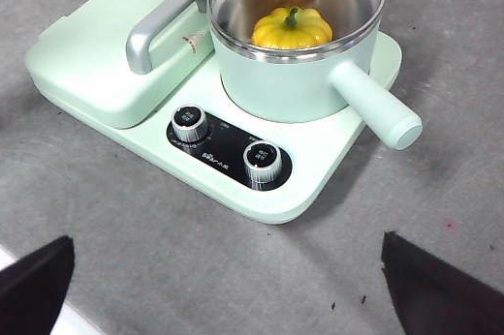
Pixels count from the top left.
Determine if the end effector, advanced 45cm along its pointing direction, would still be short of the pumpkin at 292,29. Format: JSON
Answer: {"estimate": false}
need to line up on the pumpkin at 292,29, how much each way
Report lengths in cm. Roughly is fine. Format: JSON Count right and down as positive.
Answer: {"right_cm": 6, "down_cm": -2}
